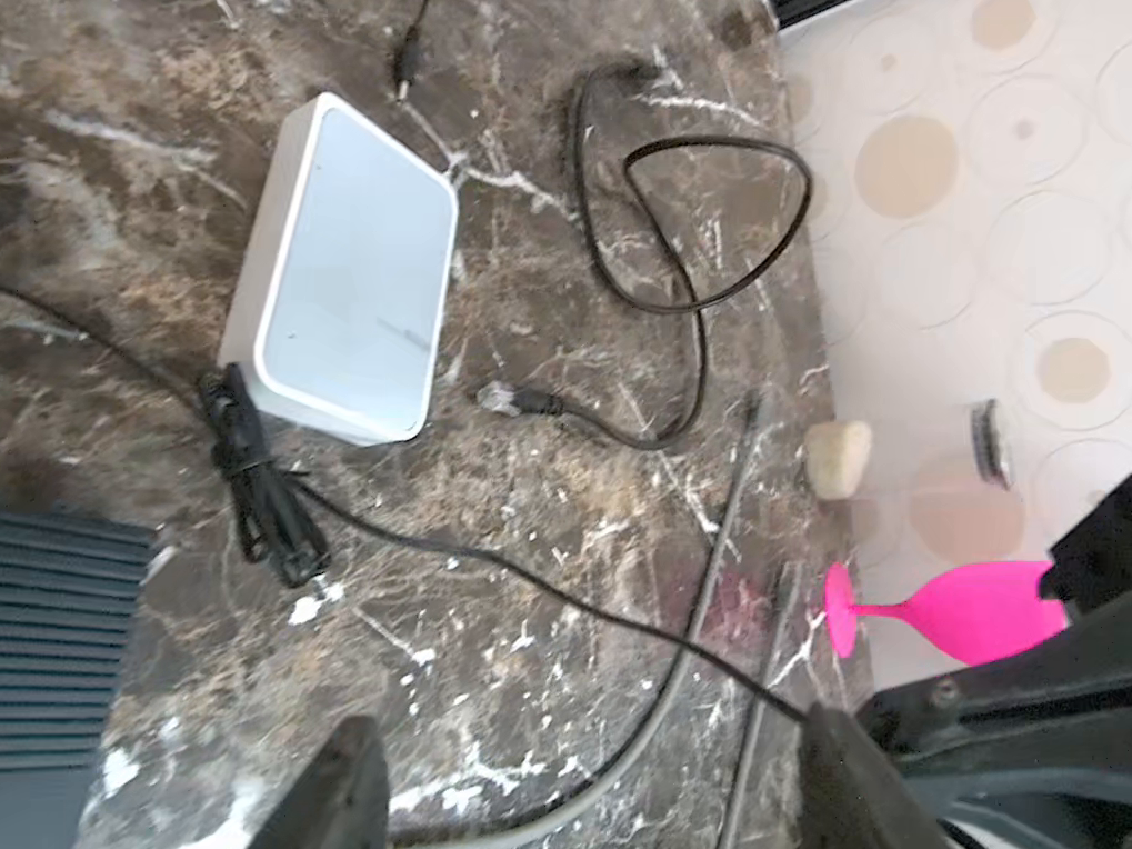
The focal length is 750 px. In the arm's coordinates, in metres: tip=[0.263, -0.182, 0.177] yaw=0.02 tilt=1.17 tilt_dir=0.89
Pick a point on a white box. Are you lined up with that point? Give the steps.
White box: at (336, 312)
Spot straight below the gripper: (52, 691)
Gap right in the picture ≈ 0.065 m
Gap up in the picture ≈ 0.103 m
Picture right, in the arm's axes = (cos(yaw), sin(yaw)) = (cos(0.02), sin(0.02)) = (1.000, 0.020)
Picture up, in the arm's axes = (-sin(yaw), cos(yaw)) = (-0.020, 1.000)
Move = gap right * picture right + gap up * picture up = 0.065 * (1.000, 0.020) + 0.103 * (-0.020, 1.000) = (0.063, 0.104) m
New position = tip + move = (0.263, -0.182) + (0.063, 0.104) = (0.326, -0.078) m
Length of the move = sqrt(0.063^2 + 0.104^2) = 0.122 m
Lined up (within 0.02 m)? 0.122 >= 0.02, so no
